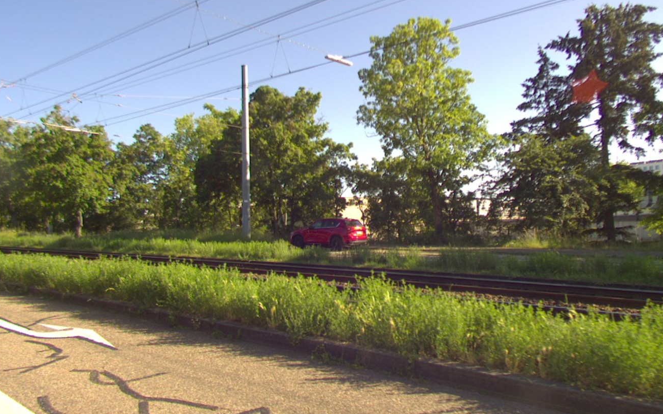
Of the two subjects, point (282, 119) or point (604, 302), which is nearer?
point (604, 302)

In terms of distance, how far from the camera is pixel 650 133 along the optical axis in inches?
1324

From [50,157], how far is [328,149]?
2449cm

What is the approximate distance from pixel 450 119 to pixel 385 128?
3663 mm

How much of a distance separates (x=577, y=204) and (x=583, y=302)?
24.5 m

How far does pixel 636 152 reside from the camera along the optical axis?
3360cm

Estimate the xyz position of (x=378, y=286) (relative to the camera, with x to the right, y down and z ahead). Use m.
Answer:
(0.93, 1.53, 9.88)

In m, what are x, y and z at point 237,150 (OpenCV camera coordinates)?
(-6.50, -3.79, 35.54)

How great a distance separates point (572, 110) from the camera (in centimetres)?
3326

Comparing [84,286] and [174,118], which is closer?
[84,286]

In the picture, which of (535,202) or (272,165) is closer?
(535,202)

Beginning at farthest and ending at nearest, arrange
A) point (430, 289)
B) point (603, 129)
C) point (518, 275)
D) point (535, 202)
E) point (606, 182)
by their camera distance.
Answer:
point (603, 129) → point (606, 182) → point (535, 202) → point (518, 275) → point (430, 289)

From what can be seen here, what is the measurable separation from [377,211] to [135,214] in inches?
1270

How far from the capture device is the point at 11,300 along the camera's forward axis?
9.87 metres

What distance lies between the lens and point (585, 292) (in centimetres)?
877

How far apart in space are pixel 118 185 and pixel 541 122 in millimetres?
43565

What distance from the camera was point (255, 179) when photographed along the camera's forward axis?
3948 cm

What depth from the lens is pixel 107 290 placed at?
9260 millimetres

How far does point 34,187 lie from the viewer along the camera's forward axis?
4293 cm

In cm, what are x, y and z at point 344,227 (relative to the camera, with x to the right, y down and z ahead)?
(69, 102, 2552)

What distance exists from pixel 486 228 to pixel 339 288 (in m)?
22.5

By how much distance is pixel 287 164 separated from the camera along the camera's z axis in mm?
36882

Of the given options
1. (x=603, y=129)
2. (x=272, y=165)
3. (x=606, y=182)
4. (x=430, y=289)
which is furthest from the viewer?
(x=272, y=165)
